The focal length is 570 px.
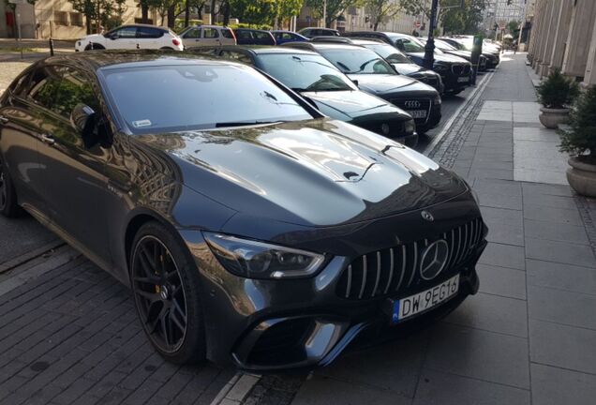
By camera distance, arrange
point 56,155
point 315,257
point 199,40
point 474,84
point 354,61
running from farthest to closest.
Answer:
1. point 199,40
2. point 474,84
3. point 354,61
4. point 56,155
5. point 315,257

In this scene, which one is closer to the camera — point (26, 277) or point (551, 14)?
point (26, 277)

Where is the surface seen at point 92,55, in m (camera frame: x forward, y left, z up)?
(4.34, 1.58, 1.12)

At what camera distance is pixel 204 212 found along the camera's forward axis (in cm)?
274

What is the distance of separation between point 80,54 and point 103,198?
1591mm

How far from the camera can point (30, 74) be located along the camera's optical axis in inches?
194

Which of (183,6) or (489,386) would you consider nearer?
(489,386)

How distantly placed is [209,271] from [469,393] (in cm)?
146

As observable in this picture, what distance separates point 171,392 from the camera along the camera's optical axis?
9.45ft

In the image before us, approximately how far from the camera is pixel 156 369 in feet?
10.1

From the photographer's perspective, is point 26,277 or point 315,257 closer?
point 315,257

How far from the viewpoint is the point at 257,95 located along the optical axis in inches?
170

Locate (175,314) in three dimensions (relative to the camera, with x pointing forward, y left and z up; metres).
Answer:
(2.95, 0.64, -0.58)

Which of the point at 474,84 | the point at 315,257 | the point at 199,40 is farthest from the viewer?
the point at 199,40

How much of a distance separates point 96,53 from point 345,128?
2.04 m

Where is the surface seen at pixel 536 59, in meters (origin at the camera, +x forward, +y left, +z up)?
(31.39, -13.23, 7.92)

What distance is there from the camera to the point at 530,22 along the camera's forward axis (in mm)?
63375

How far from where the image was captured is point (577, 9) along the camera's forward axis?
16.5m

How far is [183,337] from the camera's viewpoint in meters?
2.90

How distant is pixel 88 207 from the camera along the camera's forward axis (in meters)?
3.63

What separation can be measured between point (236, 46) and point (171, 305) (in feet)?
20.4

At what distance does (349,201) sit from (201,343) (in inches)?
40.3

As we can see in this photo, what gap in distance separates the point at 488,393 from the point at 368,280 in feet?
3.02
